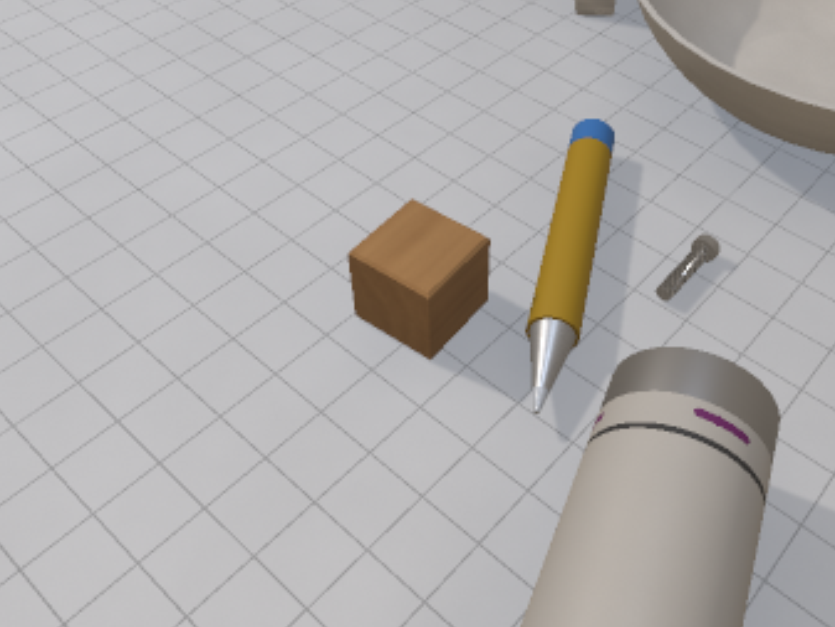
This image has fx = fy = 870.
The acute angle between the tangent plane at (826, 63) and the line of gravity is 90 degrees.
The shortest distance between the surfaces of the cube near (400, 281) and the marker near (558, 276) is 0.015 meters.
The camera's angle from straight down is 41 degrees.
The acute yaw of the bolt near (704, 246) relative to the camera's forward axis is 45 degrees.
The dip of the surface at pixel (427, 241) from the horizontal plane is 0 degrees.
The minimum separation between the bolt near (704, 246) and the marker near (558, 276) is 0.022 meters.
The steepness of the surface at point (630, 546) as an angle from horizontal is 14 degrees.
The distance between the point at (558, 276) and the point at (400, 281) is 0.053 meters.
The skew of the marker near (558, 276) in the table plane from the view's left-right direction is 75 degrees.
